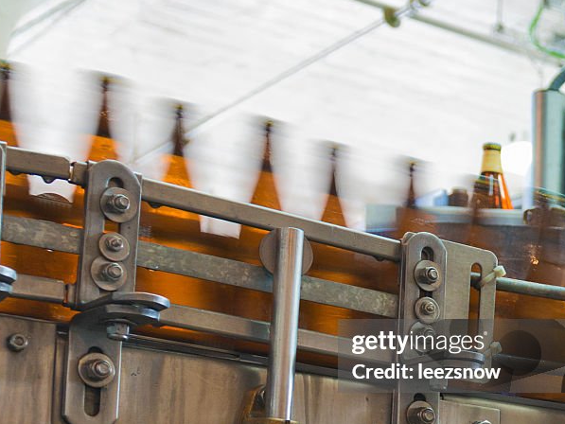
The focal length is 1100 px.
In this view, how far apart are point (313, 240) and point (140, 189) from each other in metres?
0.16

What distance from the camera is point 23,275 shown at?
2.45 ft

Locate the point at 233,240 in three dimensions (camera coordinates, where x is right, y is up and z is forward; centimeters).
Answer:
(-4, -2, 89)

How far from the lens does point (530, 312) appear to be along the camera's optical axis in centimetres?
103

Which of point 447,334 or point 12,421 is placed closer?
point 12,421

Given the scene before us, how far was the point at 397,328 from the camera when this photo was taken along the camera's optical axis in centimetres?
90

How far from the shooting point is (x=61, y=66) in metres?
6.48

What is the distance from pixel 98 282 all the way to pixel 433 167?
51 centimetres

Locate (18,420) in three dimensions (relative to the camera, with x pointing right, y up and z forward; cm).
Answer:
(-18, -14, 74)

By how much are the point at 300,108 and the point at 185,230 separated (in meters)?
6.37

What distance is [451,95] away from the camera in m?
7.14

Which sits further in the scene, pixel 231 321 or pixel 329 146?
pixel 329 146

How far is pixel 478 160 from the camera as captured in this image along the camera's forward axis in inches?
315

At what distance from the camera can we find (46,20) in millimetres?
6341

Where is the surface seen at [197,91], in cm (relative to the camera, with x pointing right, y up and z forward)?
(-55, 77, 706)

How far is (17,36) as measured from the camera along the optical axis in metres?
6.55

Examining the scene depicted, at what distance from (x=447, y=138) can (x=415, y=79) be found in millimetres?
793

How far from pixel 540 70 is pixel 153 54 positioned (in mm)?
2323

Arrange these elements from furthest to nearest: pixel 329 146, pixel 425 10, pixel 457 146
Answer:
pixel 457 146 > pixel 425 10 > pixel 329 146

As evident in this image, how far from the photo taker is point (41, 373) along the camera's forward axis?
2.48 ft

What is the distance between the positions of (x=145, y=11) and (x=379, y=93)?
1.66 m

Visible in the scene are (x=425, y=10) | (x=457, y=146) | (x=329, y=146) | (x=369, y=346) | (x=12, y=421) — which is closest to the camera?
(x=12, y=421)

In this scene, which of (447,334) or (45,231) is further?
(447,334)
